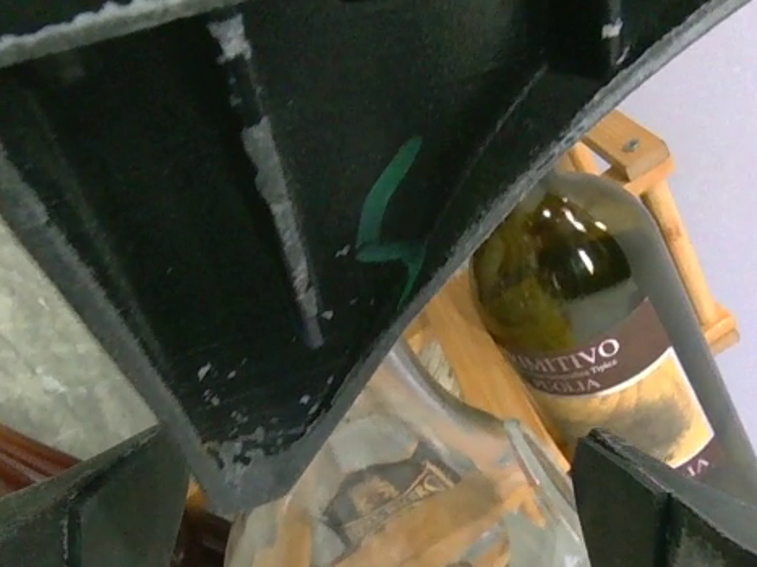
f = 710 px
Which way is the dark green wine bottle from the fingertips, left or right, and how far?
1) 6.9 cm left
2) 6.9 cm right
2
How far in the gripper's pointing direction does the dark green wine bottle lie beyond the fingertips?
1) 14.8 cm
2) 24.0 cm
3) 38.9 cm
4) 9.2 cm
4
